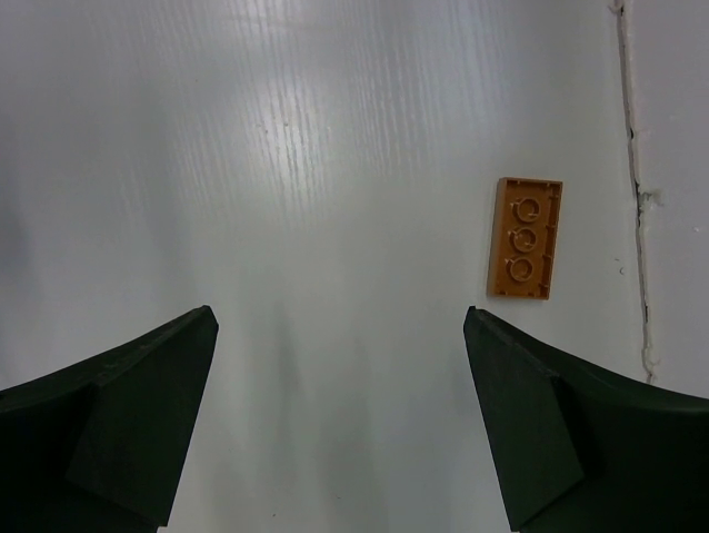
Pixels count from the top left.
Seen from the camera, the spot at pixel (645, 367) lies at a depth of 24.8 cm.
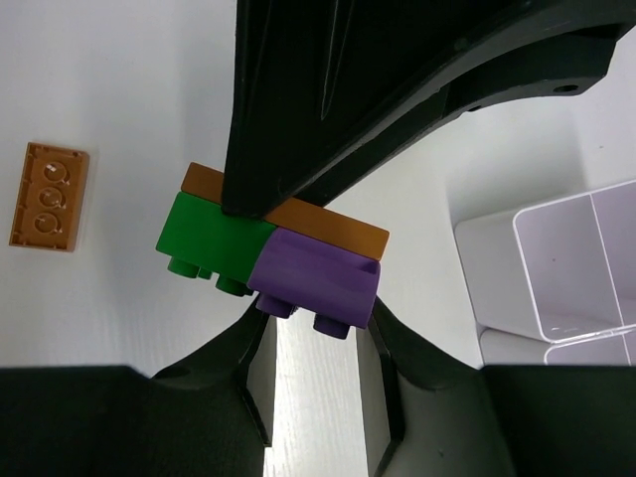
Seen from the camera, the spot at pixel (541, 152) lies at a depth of 36.3 cm.
